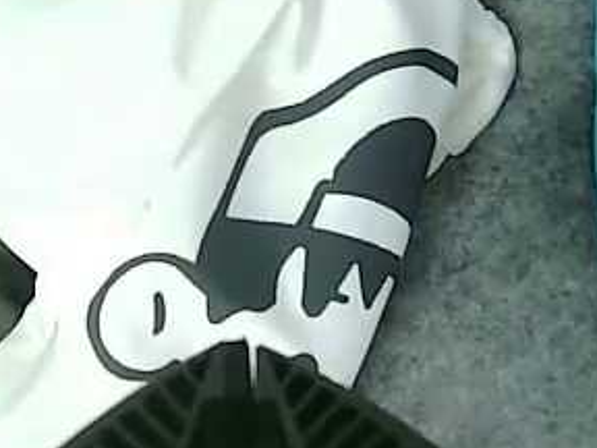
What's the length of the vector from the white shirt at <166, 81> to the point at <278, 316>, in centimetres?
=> 5.5 cm or so.
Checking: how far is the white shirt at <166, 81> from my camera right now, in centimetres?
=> Somewhere near 18.0 cm.
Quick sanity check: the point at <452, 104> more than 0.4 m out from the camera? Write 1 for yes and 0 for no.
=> 0
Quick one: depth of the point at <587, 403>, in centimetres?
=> Looks like 23.8 cm.
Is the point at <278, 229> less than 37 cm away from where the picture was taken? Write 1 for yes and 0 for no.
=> 1
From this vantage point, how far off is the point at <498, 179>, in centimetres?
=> About 24.7 cm from the camera.
